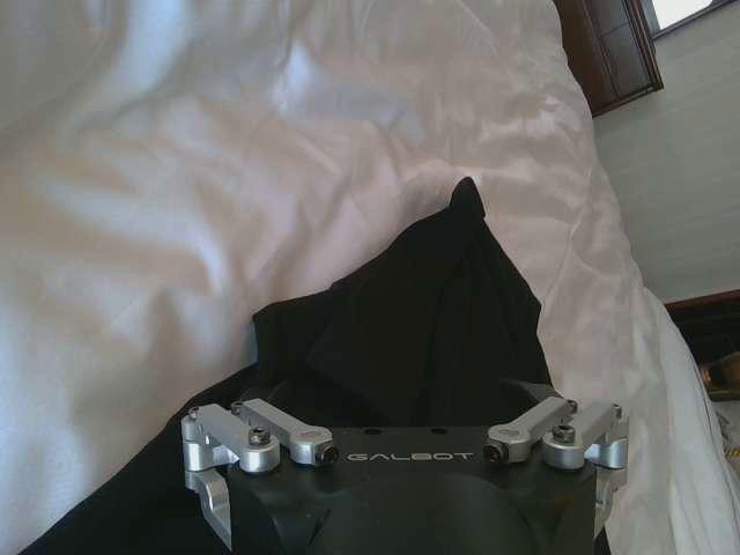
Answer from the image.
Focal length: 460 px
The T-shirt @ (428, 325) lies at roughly 29.2 centimeters from the camera.
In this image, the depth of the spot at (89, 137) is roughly 17.9 centimeters.
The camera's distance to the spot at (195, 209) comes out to 19.9 centimeters.
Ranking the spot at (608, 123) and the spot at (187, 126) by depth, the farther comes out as the spot at (608, 123).
